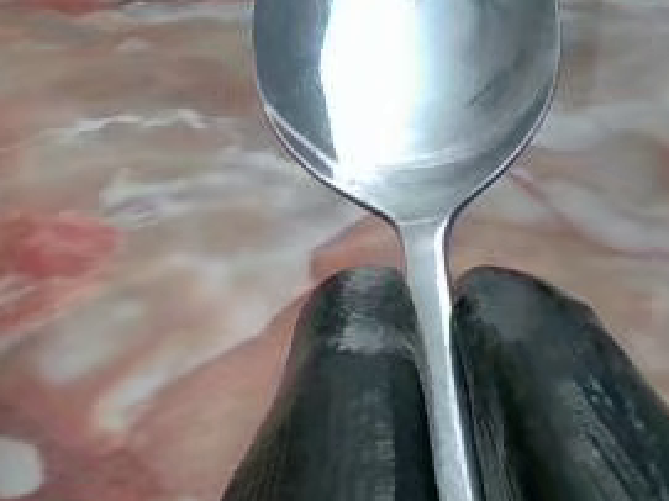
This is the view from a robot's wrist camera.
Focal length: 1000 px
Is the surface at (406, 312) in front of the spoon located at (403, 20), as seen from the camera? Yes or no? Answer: yes
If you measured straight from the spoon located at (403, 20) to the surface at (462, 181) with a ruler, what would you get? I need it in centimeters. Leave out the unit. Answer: 2.2
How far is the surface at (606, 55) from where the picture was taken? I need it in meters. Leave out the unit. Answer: 0.480
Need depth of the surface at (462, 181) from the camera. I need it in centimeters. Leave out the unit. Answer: 12.1
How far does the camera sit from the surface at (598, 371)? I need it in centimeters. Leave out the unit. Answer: 7.6
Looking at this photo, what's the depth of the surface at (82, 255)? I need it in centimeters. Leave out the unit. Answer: 32.0
